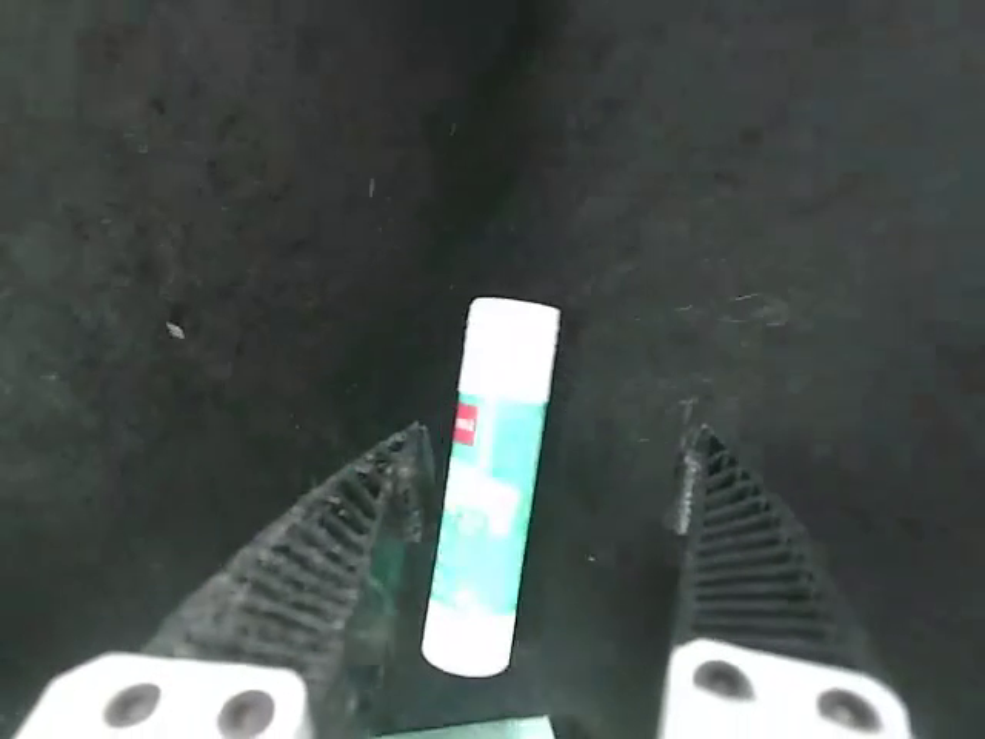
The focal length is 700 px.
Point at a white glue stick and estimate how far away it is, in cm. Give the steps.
Position in the image: (488, 493)
Opposite edges: (463, 674), (516, 301)
Size in the image = √((516 - 463)² + (674 - 301)²) = 377 px
Physical size ≈ 8.4 cm
Distance = focal length × physical size / size in the image = 700 × 8.4 / 377 = 15.6 cm
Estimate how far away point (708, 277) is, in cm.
17.7
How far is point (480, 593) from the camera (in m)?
0.155
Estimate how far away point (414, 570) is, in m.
0.170
